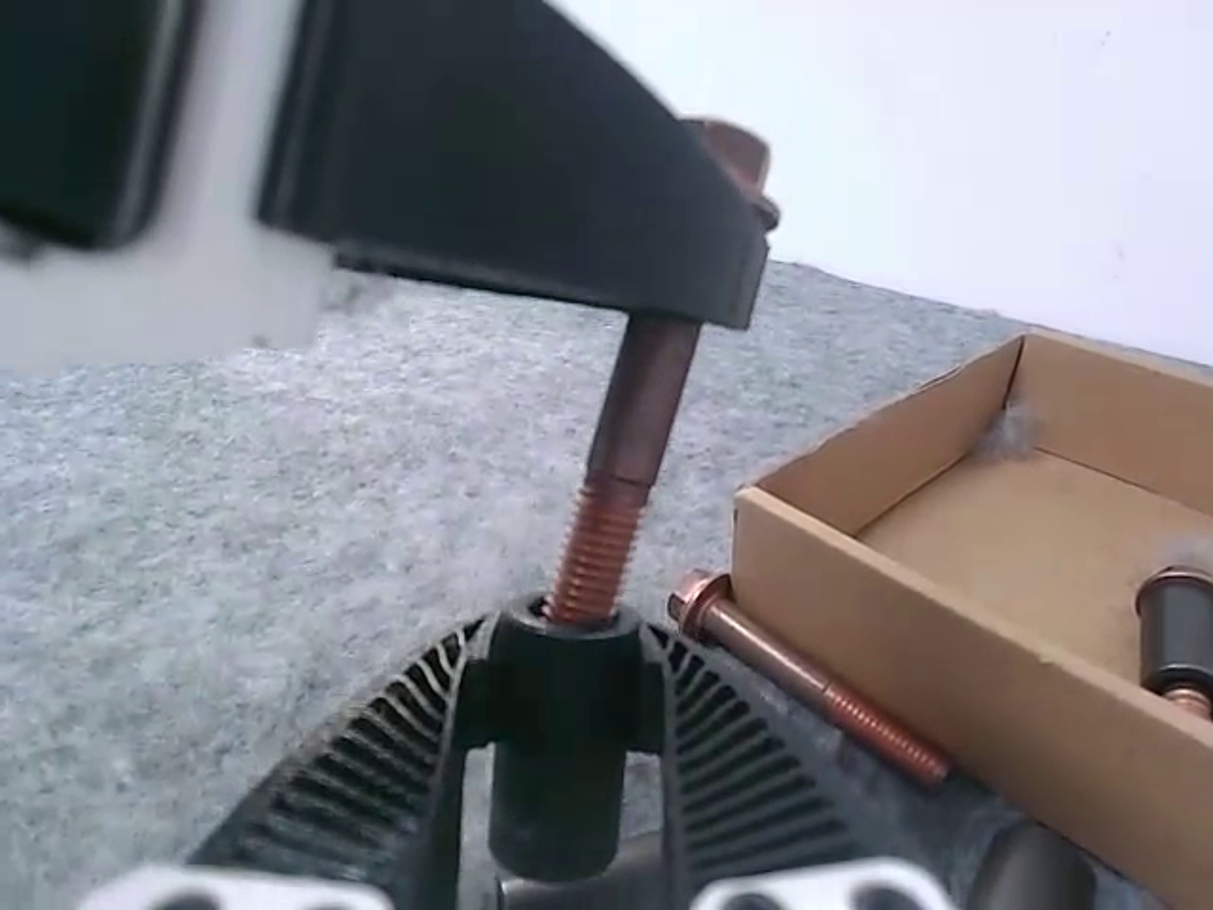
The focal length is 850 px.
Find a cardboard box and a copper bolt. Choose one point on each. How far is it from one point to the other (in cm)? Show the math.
Cardboard box: at (961, 607), depth ≈ 16.7 cm
Copper bolt: at (702, 605), depth ≈ 21.4 cm
Gap across the image ≈ 4.7 cm
Depth gap = 21.4 − 16.7 = 4.7 cm
Straight-line distance = √(gap across the image² + depth gap²) = √(4.7² + 4.7²) = 6.6 cm
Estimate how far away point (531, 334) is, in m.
0.406
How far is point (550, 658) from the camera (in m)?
0.111
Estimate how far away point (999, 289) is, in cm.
44.2
